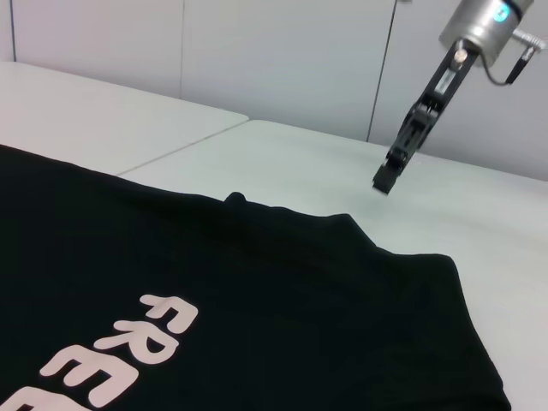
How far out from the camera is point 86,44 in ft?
3.141

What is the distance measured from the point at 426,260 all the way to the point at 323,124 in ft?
1.440

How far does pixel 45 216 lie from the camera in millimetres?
480

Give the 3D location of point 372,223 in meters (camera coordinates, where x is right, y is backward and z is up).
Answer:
(0.111, -0.553, -0.016)

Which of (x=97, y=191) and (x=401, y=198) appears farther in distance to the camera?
(x=401, y=198)

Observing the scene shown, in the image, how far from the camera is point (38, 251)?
42.5 cm

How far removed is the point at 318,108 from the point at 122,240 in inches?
19.21

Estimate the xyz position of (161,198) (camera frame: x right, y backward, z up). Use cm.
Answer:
(-10.7, -52.1, 1.0)

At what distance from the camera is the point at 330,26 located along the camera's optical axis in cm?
79.8

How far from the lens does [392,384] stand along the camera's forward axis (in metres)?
0.328

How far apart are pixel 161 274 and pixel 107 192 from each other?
0.164m

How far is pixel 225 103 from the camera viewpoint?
0.906 metres

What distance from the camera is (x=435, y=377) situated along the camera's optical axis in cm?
33.6

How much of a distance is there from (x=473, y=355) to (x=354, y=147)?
48.3cm

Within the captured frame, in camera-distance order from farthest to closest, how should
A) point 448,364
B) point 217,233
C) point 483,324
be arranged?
point 217,233, point 483,324, point 448,364

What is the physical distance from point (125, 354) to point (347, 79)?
611 mm

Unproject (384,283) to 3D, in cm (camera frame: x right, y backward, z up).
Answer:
(9.6, -43.2, -6.3)

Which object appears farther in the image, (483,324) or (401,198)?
(401,198)

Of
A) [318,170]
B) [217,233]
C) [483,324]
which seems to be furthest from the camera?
[318,170]

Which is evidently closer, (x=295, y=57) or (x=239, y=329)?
(x=239, y=329)

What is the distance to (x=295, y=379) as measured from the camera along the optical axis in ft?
1.062

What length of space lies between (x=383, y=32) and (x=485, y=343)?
531 millimetres

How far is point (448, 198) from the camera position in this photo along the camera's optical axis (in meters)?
0.646
